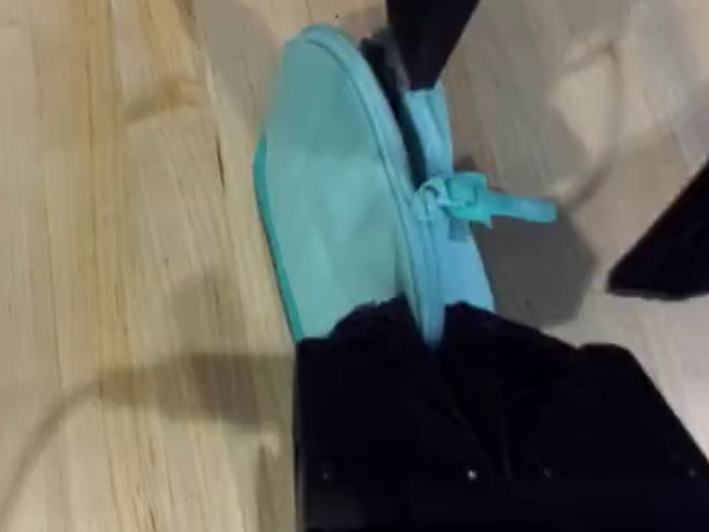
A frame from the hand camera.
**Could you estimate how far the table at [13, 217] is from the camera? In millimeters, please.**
About 285 mm

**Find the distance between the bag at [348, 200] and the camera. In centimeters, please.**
About 20.5 cm

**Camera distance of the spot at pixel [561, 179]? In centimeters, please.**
About 30.7 cm

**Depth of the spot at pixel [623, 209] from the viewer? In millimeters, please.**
About 306 mm

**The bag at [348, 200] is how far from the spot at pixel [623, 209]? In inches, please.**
About 6.5 in

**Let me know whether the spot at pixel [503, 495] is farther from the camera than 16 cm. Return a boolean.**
False

